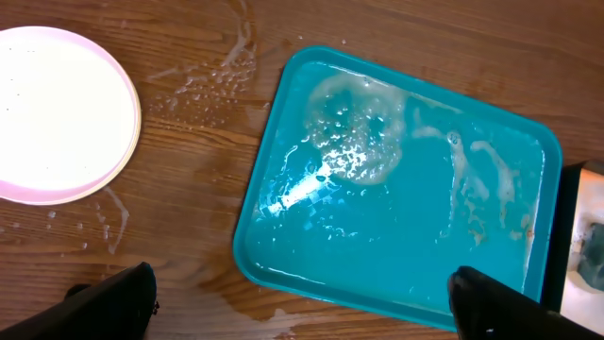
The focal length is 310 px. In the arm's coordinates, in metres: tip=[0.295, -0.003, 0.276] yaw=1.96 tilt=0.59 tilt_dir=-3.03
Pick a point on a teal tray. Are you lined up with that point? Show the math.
Teal tray: at (403, 188)
Spot straight below the gripper: (260, 222)
Offset right in the picture: about 0.186 m
Offset up in the picture: about 0.044 m
Picture right, in the arm's axes = (cos(yaw), sin(yaw)) = (cos(1.96), sin(1.96)) = (-0.379, 0.925)
Picture up, in the arm's axes = (-sin(yaw), cos(yaw)) = (-0.925, -0.379)
Move = offset right * picture right + offset up * picture up = 0.186 * (-0.379, 0.925) + 0.044 * (-0.925, -0.379) = (-0.111, 0.155) m
Goal = tip + move = (0.295, -0.003) + (-0.111, 0.155) = (0.184, 0.152) m
Length of the move = sqrt((-0.111)^2 + 0.155^2) = 0.191 m
Lined up (within 0.02 m)? 0.191 >= 0.02, so no
